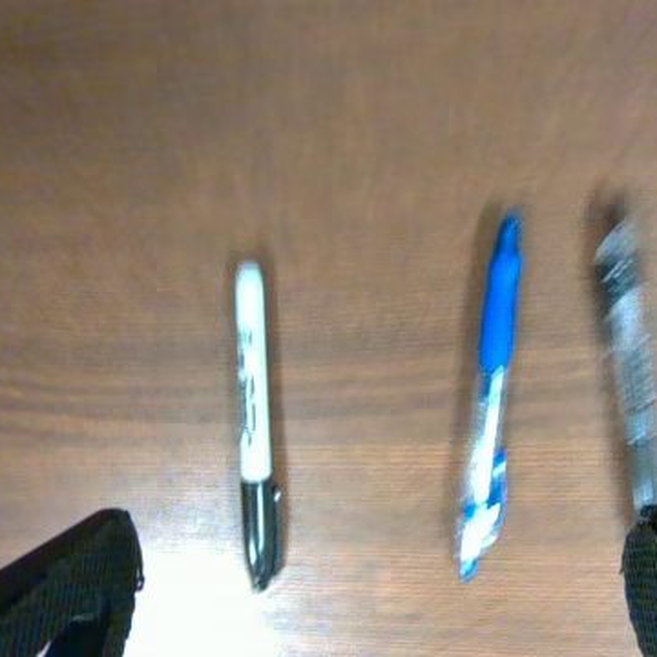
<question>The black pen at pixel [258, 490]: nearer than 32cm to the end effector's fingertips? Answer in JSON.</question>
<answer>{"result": true}</answer>
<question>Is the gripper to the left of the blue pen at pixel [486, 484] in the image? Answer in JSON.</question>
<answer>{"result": true}</answer>
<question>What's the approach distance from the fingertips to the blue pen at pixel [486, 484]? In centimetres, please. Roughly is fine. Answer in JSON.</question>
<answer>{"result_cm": 11}</answer>
